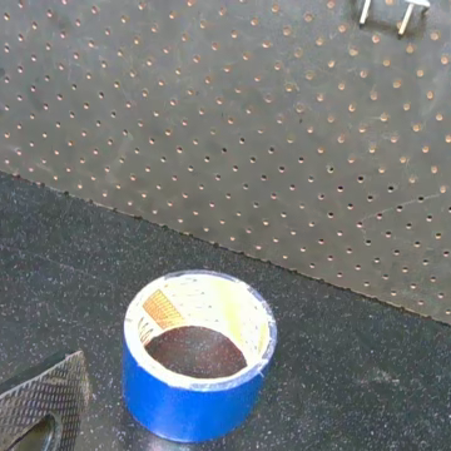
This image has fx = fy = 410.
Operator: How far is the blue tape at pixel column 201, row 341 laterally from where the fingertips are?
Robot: left: 0.058 metres
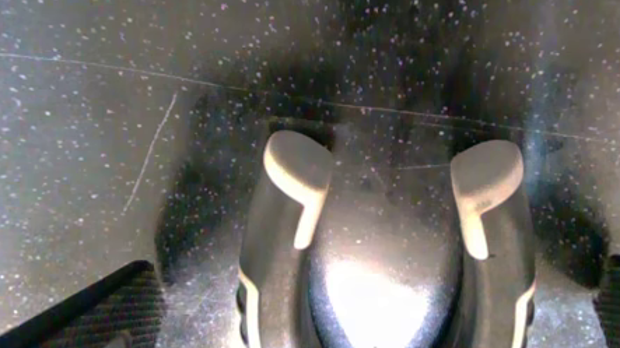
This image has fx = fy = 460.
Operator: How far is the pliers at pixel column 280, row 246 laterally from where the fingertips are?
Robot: left: 0.014 metres
